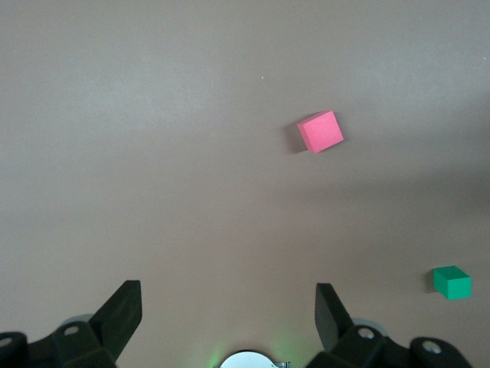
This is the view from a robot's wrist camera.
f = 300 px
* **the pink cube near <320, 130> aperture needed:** 6.6 centimetres
